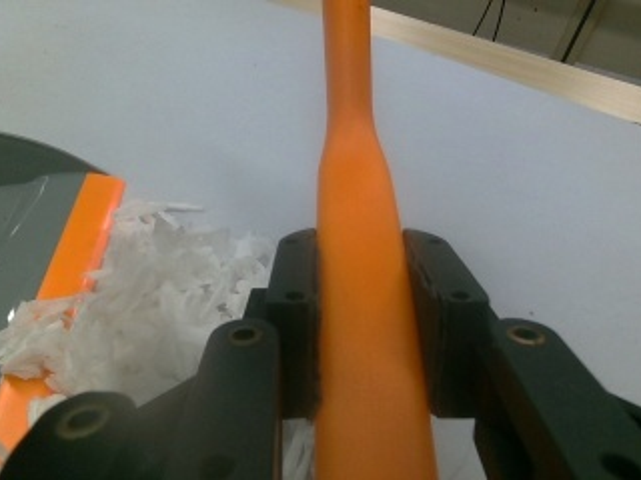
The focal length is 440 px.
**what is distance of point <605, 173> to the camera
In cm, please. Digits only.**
23.9

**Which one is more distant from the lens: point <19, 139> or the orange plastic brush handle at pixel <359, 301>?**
point <19, 139>

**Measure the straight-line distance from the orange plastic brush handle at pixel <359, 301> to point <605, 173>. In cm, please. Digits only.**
21.7

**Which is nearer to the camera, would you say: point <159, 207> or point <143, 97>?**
point <159, 207>

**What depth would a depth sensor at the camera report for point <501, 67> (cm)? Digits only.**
35.6

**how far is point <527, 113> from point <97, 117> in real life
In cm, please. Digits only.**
26.1

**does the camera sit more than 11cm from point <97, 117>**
yes

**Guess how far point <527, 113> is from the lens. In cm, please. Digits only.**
27.5

